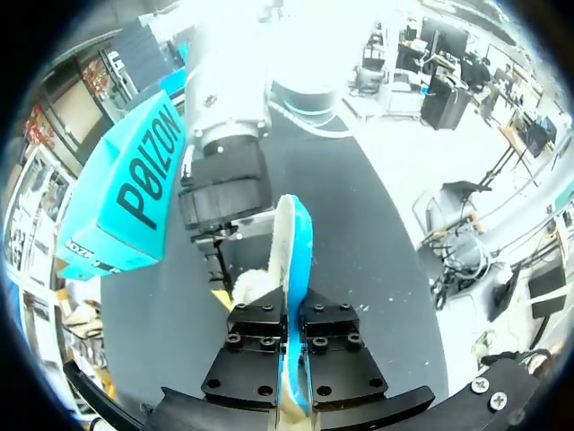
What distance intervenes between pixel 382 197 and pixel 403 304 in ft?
0.578

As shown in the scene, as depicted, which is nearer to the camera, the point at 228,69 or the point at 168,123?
the point at 228,69

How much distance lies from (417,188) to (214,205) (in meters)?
1.434

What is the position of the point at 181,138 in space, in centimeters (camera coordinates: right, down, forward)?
(-31.7, -23.3, 42.1)

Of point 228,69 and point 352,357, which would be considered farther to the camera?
point 228,69

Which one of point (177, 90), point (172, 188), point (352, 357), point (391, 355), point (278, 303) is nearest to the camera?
point (352, 357)

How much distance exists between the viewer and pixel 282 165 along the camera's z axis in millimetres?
342

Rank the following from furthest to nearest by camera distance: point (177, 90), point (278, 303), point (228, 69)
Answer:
point (177, 90), point (228, 69), point (278, 303)

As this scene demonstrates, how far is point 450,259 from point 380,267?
896 mm

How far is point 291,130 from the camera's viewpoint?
1.284 ft

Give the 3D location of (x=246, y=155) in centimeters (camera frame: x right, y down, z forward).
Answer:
(-4.1, -5.6, 14.8)

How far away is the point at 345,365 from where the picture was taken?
57mm

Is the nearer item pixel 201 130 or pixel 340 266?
pixel 201 130

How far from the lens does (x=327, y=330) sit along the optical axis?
79mm

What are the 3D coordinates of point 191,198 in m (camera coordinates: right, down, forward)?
(-0.086, -0.019, 0.139)

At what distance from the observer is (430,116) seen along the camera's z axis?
1.405m

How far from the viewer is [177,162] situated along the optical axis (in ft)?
1.269

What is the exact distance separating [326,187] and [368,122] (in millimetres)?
1658

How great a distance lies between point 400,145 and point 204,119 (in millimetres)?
1716

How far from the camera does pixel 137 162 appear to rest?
0.789 feet

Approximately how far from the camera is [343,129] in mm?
386

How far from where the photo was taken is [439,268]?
0.789 m

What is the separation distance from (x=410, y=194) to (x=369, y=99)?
1.203 m
